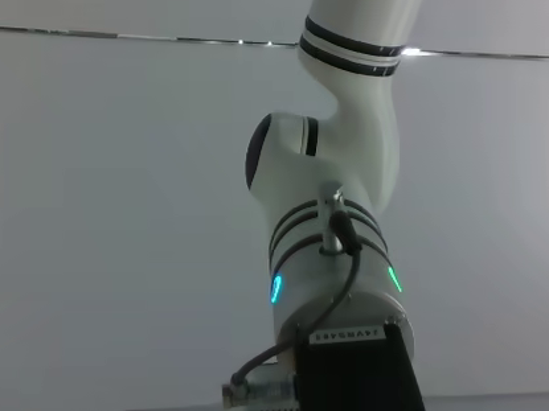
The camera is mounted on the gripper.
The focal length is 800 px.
Operator: the spot at pixel (21, 350) further than 70 inches from cam
Write 1 for yes and 0 for no.
Robot: 0
Operator: the spot at pixel (16, 57) further than 10 inches from cam
Write 1 for yes and 0 for no.
Robot: 1
Operator: the spot at pixel (4, 345) further than 14 inches from cam
Write 1 for yes and 0 for no.
Robot: 1
Operator: the spot at pixel (480, 294) further than 60 inches from cam
Write 1 for yes and 0 for no.
Robot: 0
Operator: the spot at pixel (52, 91) further than 40 inches from cam
Write 1 for yes and 0 for no.
Robot: 0
Operator: the spot at pixel (488, 109) further than 20 inches from cam
Write 1 for yes and 0 for no.
Robot: 1
Operator: What's the depth to the spot at pixel (466, 196) (inches)?
Robot: 34.4 inches or so.
Operator: Estimate how far the spot at pixel (16, 57) lies from the spot at pixel (52, 91) in the physical scene. Measure in inches.
Robot: 1.7 inches or so.
